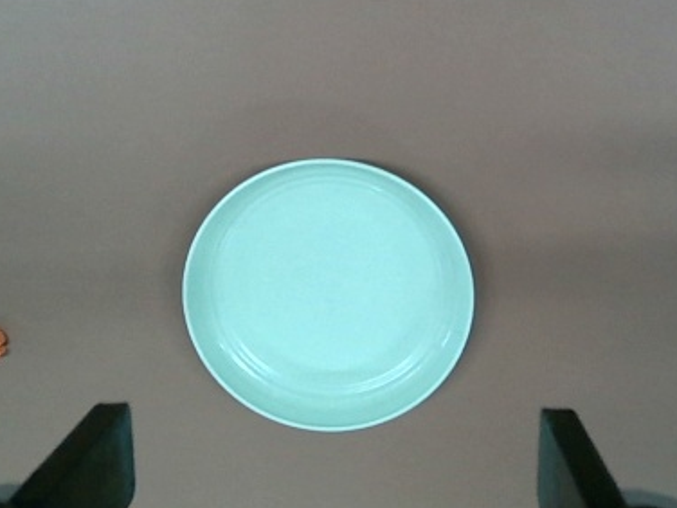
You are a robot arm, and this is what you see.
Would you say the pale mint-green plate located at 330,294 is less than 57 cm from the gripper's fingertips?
yes
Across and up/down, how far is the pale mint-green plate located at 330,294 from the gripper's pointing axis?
2.7 cm left, 6.6 cm down
